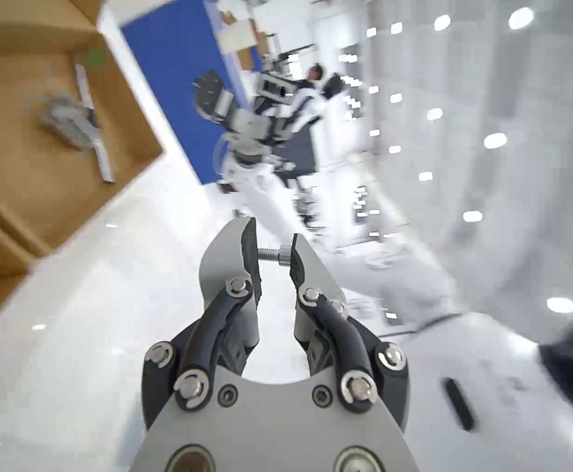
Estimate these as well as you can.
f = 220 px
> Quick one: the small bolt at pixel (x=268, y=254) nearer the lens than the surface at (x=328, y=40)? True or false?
True.
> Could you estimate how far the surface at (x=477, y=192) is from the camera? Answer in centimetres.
439.4 cm.
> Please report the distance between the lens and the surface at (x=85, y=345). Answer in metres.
0.261 m.
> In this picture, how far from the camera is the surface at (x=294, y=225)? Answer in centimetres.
57.5 cm.
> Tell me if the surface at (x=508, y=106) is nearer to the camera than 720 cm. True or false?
True.
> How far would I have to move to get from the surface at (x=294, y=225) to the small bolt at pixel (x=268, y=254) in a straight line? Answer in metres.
0.444 m.
